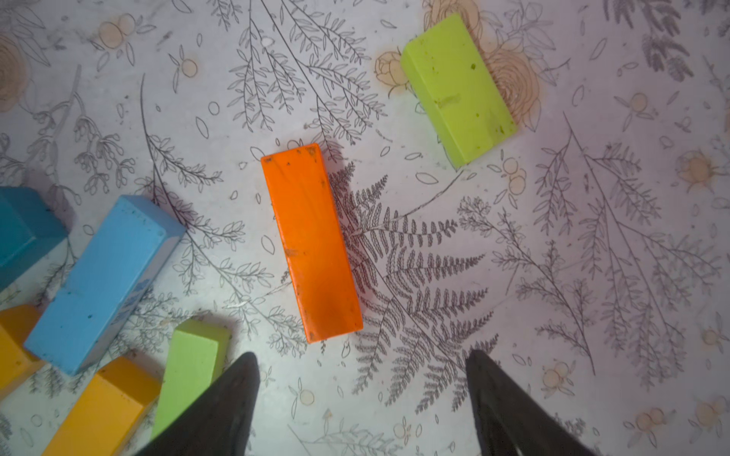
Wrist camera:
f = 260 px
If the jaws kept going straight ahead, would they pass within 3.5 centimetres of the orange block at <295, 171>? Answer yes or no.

No

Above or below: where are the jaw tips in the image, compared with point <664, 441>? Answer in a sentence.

The jaw tips appear above point <664, 441> in the image.

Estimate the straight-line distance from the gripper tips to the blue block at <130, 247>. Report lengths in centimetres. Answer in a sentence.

The straight-line distance between the gripper tips and the blue block at <130, 247> is 12.3 centimetres.

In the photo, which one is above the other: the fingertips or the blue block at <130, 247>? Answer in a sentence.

In the photo, the blue block at <130, 247> is above the fingertips.

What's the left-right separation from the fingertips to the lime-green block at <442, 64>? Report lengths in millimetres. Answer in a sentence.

I need to move sideways to line up with the lime-green block at <442, 64>, and the move is 38 millimetres right.

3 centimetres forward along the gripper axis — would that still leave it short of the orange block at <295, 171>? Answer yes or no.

Yes

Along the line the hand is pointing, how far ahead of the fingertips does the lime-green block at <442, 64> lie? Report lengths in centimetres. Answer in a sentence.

In the gripper's forward direction, the gap from the tips to the lime-green block at <442, 64> measures 7.8 centimetres.

